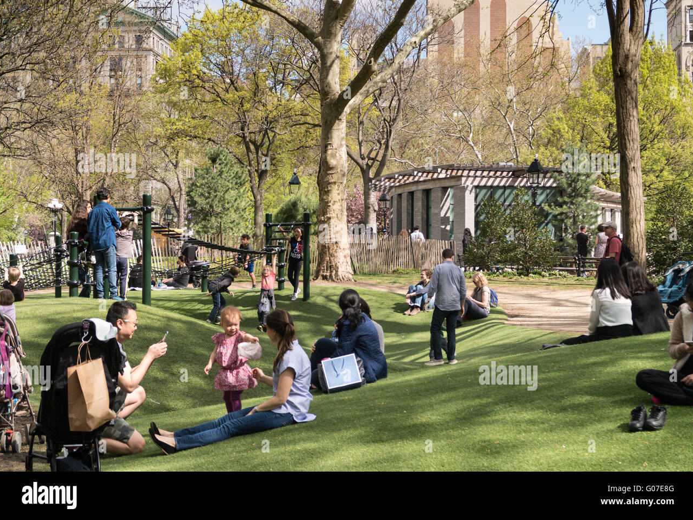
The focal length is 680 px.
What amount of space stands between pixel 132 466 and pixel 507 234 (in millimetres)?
22293

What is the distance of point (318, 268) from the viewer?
20.9m

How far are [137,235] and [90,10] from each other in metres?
14.4

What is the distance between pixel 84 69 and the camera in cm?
2882

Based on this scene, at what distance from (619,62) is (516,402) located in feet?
29.6

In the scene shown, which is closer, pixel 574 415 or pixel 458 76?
pixel 574 415

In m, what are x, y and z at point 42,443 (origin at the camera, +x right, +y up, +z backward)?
(-2.74, -1.65, -6.13)

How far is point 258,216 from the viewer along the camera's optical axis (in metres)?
36.8

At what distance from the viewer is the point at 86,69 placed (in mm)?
29366

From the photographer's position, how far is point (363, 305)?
9070 mm

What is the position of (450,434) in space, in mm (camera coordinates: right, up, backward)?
(848, -1415, -5522)

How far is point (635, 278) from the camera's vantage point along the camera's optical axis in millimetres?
9000

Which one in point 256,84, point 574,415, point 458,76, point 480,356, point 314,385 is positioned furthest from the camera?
point 458,76

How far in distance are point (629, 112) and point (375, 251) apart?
1689 cm

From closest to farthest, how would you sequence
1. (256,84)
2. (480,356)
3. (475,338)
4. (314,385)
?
(314,385), (480,356), (475,338), (256,84)

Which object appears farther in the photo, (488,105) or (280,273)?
(488,105)

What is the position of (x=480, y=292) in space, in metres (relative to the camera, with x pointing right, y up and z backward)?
(3.08, -0.74, -15.65)

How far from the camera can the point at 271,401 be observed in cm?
615

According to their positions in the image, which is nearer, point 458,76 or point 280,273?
point 280,273

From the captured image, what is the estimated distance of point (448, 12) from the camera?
2007 cm

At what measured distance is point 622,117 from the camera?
13.0 m

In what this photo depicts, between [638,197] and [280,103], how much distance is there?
82.1ft
